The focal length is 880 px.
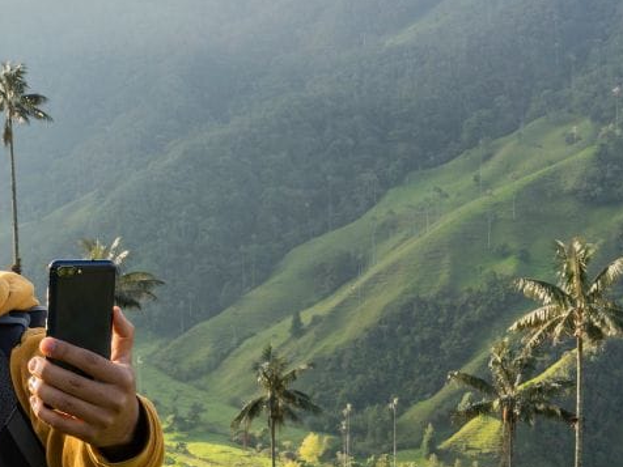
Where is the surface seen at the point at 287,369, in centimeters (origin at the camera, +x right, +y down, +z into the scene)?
(-124, 671, 4319)

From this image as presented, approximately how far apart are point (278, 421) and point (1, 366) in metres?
37.9

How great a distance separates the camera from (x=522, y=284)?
129 ft

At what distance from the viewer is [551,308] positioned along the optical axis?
3560cm

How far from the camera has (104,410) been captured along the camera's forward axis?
2747 millimetres

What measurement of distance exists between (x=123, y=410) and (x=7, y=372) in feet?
2.29

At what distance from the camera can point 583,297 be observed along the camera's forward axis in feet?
116

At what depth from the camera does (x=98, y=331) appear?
9.37ft

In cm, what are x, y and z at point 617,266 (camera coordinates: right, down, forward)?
(1137, 137, 3563)

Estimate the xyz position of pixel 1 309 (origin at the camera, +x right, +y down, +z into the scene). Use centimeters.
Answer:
(-123, 30, 338)

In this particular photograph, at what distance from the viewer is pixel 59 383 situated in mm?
2737

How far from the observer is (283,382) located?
132 ft

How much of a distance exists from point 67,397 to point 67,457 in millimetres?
480

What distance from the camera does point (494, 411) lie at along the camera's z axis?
3830 centimetres

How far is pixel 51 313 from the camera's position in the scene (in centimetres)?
275

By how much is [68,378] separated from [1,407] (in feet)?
2.00
